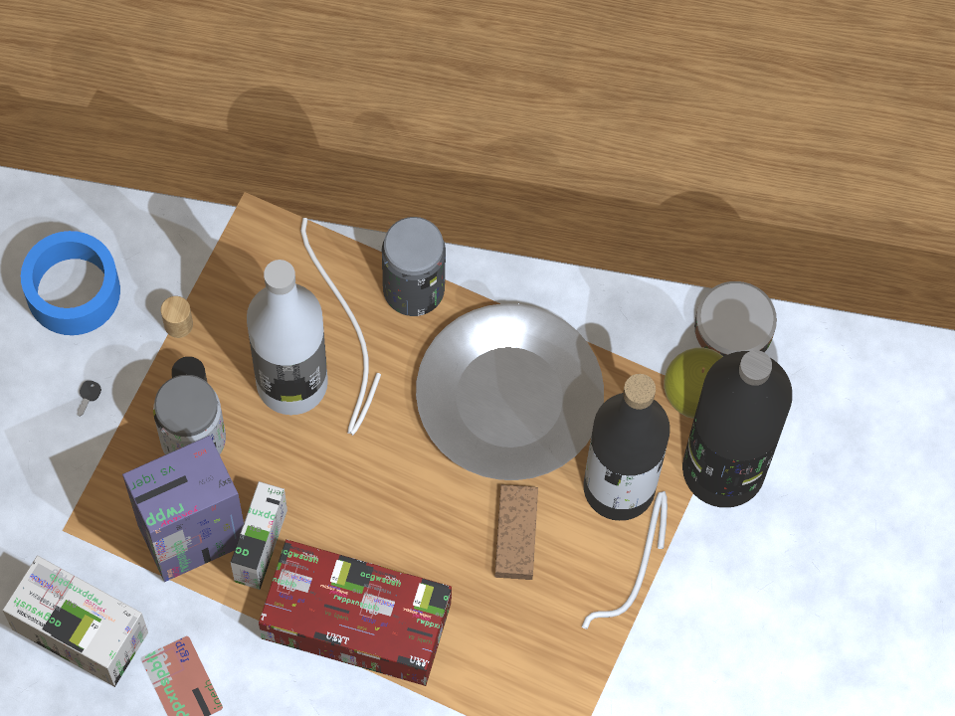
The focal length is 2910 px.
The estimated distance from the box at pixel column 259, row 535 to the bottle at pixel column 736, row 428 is 1.6 feet.
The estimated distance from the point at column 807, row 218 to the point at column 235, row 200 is 2.5 feet.
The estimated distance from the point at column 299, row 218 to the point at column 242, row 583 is 1.4 feet.
